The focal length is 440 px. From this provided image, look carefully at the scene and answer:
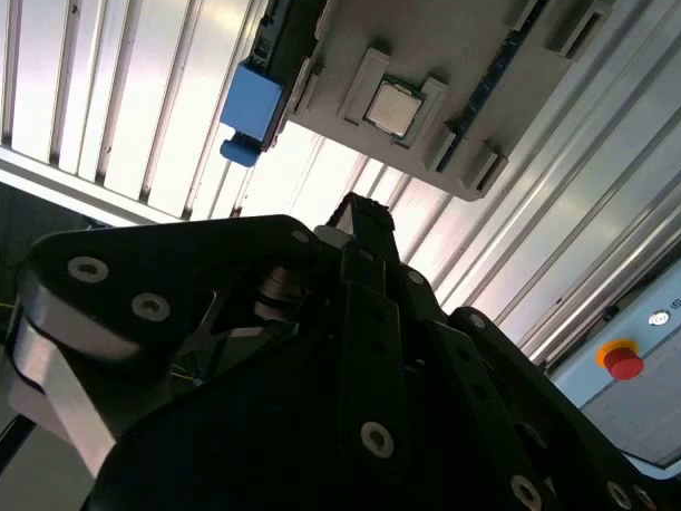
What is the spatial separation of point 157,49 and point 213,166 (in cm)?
9.7

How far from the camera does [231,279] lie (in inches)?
3.89

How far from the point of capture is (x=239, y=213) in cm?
39.8

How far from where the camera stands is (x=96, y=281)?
0.239 ft

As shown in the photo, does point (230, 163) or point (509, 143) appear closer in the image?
point (509, 143)

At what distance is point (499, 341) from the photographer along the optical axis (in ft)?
0.378

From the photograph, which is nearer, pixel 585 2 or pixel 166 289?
pixel 166 289

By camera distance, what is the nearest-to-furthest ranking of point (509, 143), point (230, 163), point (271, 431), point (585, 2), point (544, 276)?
point (271, 431) → point (585, 2) → point (509, 143) → point (230, 163) → point (544, 276)

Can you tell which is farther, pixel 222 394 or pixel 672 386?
pixel 672 386

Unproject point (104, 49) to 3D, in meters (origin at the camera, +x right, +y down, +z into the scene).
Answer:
(-0.179, -0.156, 0.327)

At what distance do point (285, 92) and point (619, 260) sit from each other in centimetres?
36.3

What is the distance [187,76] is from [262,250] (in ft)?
0.943

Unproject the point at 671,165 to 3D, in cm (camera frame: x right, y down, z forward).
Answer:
(26.8, -7.3, 35.8)

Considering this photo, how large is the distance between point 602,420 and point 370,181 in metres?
0.359

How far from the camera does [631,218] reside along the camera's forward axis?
1.260 feet

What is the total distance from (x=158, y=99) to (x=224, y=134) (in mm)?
57

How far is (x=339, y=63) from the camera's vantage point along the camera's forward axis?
31.7 centimetres

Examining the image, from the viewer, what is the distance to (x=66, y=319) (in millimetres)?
68

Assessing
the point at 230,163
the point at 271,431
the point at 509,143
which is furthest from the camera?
the point at 230,163

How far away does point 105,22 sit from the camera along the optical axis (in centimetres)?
31.7

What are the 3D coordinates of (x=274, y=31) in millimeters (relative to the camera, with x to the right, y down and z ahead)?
(-26, -90, 176)

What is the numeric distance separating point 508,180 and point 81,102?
1.164ft

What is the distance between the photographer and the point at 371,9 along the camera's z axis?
0.979ft
